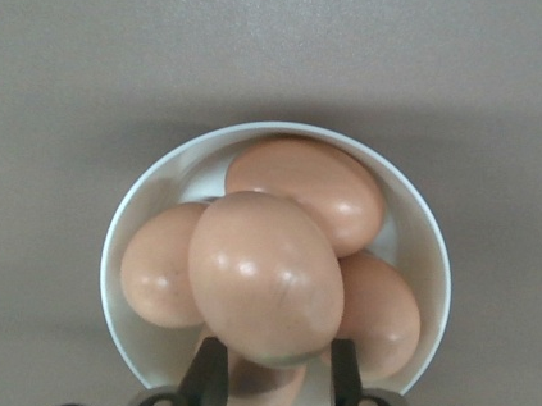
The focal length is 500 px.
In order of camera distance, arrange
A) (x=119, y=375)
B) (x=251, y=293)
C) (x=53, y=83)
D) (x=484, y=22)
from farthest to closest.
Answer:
(x=119, y=375) > (x=53, y=83) > (x=484, y=22) > (x=251, y=293)

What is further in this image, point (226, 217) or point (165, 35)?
point (165, 35)

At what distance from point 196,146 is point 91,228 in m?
0.082

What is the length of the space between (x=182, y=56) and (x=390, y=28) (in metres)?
0.080

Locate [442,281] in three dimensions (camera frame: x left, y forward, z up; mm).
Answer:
(-57, 160, -26)

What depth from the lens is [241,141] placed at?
17.4cm

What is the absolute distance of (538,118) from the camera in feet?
0.610

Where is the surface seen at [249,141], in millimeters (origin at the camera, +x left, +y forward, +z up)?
(7, 175, 22)

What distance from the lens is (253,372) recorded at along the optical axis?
0.526 ft

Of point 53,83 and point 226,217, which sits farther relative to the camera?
point 53,83

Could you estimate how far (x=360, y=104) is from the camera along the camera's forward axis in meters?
0.191

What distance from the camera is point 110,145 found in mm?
206

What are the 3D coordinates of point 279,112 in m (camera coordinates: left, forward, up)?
(-0.004, 0.195, 0.036)

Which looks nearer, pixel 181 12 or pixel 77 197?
pixel 181 12

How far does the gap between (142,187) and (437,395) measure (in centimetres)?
16.2

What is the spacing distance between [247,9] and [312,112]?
0.149 ft

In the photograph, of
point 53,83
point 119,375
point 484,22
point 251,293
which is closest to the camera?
point 251,293

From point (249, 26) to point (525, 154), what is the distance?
12.0 cm

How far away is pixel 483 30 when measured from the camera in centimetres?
17.9

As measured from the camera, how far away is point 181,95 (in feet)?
0.647

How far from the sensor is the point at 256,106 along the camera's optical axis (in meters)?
0.196

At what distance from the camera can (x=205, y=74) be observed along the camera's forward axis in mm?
194

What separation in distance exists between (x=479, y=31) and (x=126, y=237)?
14.9 centimetres
